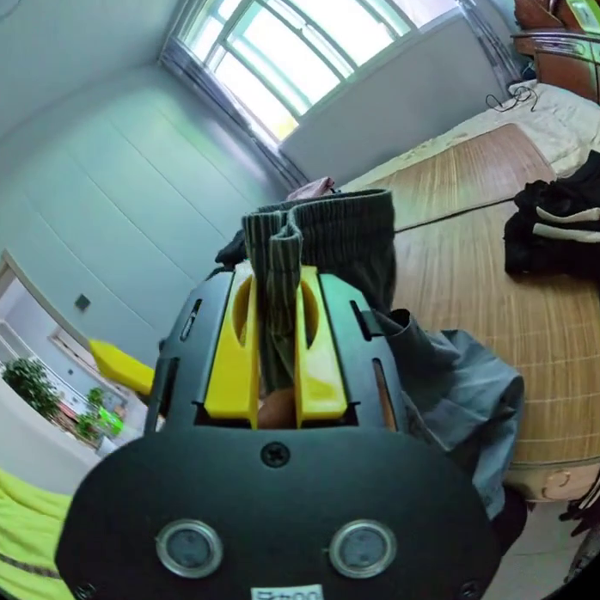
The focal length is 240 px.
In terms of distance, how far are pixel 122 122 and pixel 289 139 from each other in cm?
200.6

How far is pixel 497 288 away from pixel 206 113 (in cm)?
345.6

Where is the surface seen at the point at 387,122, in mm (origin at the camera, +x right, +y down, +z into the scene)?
(900, -1709, 1896)

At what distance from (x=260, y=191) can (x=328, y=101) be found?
1390mm

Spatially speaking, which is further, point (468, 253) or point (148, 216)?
point (148, 216)

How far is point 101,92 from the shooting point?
4.963 feet

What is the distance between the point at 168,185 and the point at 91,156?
3.022 feet

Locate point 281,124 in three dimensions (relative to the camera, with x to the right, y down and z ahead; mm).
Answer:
(-197, -2113, 2438)

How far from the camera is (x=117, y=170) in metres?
1.778

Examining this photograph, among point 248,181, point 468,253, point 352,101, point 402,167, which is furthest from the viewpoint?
point 248,181

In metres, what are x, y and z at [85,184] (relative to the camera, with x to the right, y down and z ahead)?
(-2.074, -1.065, 1.579)

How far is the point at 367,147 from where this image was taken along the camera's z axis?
219.7 centimetres

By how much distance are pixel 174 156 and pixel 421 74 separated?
2673 millimetres

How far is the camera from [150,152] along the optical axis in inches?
78.13

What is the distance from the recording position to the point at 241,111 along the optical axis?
235.2 centimetres

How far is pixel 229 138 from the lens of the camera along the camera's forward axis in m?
2.578

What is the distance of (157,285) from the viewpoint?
6.797 feet

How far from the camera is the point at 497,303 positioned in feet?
1.584

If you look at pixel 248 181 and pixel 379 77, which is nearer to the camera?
pixel 379 77

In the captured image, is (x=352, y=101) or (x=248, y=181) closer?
(x=352, y=101)

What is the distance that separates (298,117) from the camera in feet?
7.449

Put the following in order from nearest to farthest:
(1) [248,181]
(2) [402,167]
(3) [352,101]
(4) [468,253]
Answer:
(4) [468,253], (2) [402,167], (3) [352,101], (1) [248,181]

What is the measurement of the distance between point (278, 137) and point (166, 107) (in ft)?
4.881
